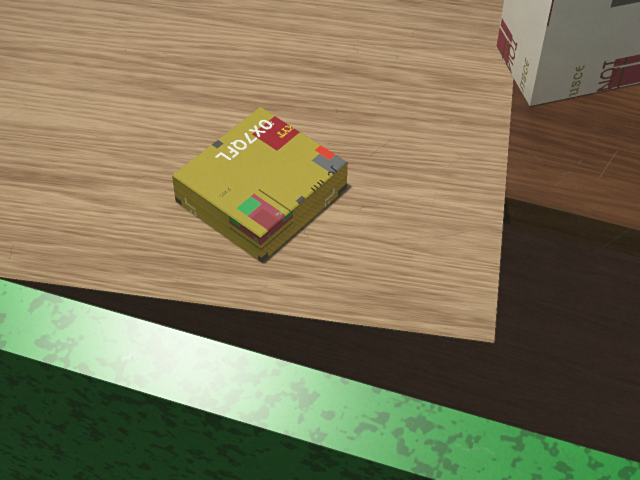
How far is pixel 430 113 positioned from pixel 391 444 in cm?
52.3

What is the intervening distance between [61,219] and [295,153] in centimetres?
15.2

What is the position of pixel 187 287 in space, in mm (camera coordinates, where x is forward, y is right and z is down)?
(688, -79, 28)

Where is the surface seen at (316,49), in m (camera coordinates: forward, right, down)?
(0.821, -0.002, -0.136)

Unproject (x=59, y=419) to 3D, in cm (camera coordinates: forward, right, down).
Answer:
(31.7, -7.2, 4.9)

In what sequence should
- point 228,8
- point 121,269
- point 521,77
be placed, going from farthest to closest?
point 228,8
point 521,77
point 121,269

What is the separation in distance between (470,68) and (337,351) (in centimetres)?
69.2

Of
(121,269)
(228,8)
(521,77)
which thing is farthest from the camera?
(228,8)

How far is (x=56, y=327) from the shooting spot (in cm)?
30.0

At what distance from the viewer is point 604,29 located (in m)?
0.748

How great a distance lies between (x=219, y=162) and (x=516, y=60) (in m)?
0.224

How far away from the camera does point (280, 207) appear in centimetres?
69.3

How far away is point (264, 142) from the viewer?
72.7 centimetres

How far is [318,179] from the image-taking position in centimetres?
70.8

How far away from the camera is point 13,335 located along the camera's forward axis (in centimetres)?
29.8

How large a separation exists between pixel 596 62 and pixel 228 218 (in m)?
0.274

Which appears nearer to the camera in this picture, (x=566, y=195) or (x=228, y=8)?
(x=566, y=195)

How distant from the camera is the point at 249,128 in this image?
73.5 centimetres

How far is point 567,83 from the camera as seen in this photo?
2.555ft

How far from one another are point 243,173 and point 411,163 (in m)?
0.115

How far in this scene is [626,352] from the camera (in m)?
1.448

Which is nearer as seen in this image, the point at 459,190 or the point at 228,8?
the point at 459,190
